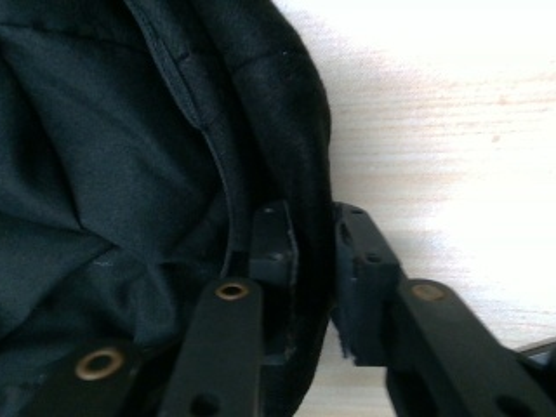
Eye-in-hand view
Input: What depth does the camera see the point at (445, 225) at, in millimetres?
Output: 138 millimetres
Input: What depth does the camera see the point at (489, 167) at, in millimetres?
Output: 130 millimetres
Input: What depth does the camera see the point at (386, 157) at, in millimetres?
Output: 136 millimetres
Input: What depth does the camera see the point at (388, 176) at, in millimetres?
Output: 137 millimetres
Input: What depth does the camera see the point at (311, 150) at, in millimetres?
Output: 96 millimetres
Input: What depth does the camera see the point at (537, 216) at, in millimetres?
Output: 131 millimetres
